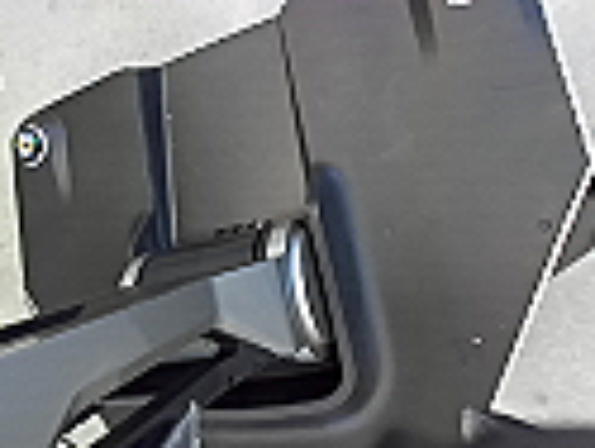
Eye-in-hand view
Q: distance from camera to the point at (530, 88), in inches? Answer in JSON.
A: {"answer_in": 14.5}
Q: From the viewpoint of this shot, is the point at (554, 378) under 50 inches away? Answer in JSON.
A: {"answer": true}
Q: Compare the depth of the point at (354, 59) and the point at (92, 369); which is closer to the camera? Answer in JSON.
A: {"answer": "point at (92, 369)"}
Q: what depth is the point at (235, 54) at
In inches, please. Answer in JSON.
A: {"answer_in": 20.6}
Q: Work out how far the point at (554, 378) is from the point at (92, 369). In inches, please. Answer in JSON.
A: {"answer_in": 25.4}
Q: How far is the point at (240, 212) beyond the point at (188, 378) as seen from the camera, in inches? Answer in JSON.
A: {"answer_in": 8.7}
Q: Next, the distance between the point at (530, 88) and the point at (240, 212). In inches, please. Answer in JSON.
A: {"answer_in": 11.7}
